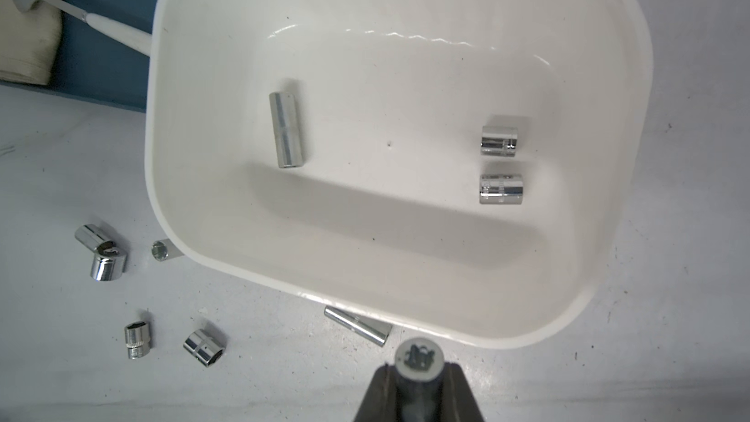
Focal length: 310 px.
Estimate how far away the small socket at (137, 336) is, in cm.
24.8
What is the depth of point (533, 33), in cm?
17.7
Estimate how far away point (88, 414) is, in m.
0.287
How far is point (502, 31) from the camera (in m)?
0.182
